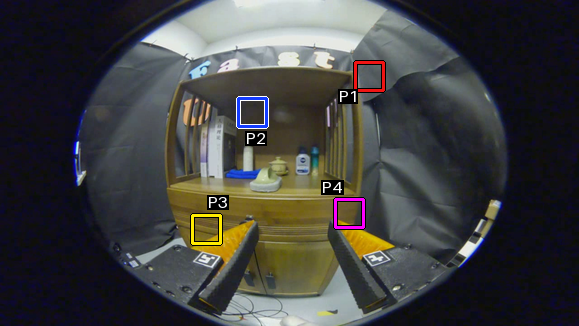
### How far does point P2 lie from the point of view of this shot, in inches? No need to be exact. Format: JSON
{"value_in": 25}

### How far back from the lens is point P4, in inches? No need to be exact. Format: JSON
{"value_in": 13}

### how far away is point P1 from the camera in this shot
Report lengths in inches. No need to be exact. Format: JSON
{"value_in": 30}

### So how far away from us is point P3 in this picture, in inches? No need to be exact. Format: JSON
{"value_in": 13}

